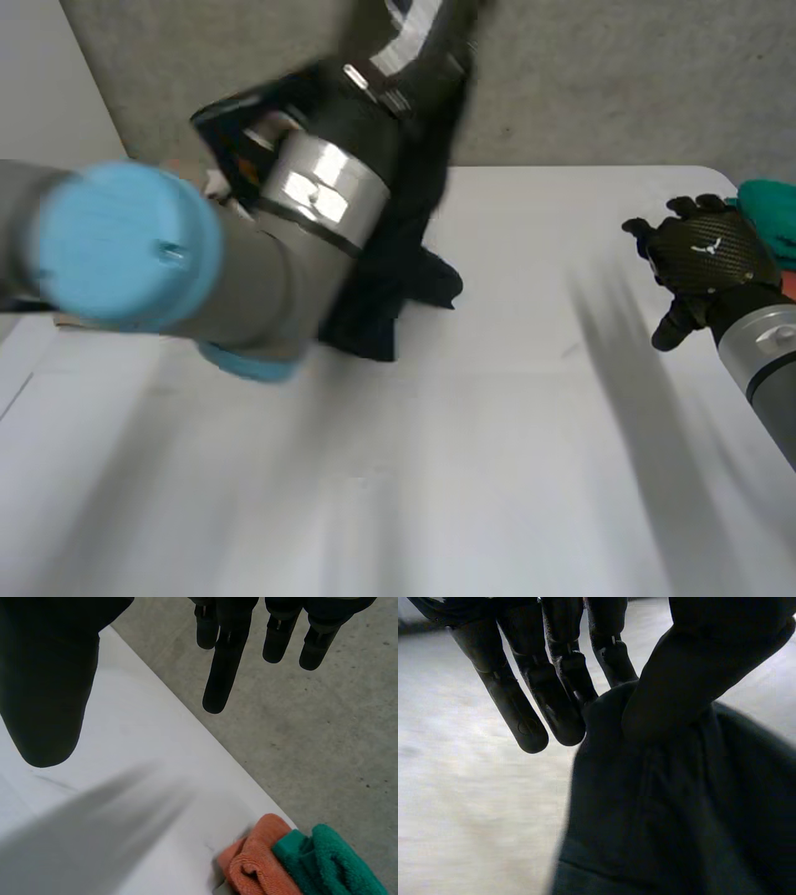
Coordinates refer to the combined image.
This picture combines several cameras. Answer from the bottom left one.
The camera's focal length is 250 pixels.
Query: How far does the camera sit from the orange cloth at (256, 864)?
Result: roughly 25.0 cm
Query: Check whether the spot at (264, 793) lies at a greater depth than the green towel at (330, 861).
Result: yes
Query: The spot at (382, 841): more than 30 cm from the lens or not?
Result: yes
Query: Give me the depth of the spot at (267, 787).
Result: roughly 69.6 cm
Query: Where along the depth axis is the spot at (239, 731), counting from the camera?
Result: roughly 68.9 cm
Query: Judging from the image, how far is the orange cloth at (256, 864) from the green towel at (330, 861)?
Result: roughly 7.5 cm
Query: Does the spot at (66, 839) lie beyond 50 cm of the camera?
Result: no
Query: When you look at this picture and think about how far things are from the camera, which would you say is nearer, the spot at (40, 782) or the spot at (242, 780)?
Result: the spot at (40, 782)
